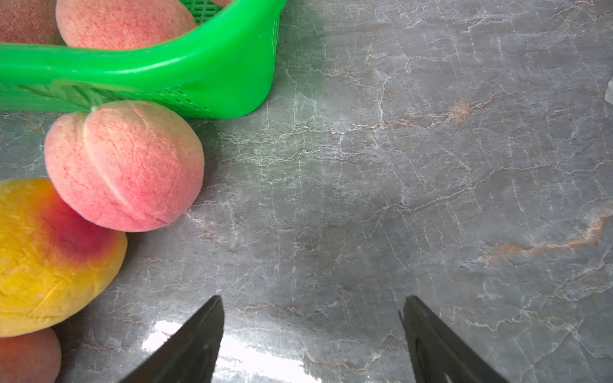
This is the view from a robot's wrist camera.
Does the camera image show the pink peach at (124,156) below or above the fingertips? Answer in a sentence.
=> The pink peach at (124,156) appears above the fingertips in the camera image.
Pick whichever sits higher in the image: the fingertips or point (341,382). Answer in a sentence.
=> The fingertips are higher in the image.
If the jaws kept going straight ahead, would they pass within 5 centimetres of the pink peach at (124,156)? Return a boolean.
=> false
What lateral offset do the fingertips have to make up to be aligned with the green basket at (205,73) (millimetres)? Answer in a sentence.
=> The horizontal offset in the image from the tool tip to the green basket at (205,73) is 43 millimetres left.
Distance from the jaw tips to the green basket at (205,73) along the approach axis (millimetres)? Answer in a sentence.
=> Along where the gripper points, the separation between its tips and the green basket at (205,73) is 34 millimetres.
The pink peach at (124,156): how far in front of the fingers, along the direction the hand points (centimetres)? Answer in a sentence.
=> Depth-wise, along the approach, the pink peach at (124,156) lies in front of the fingers by 4.2 centimetres.
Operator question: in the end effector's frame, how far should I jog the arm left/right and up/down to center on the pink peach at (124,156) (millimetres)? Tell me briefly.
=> Move the gripper 96 millimetres left and 52 millimetres up.
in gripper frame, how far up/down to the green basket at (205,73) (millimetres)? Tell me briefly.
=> Go 87 millimetres up.
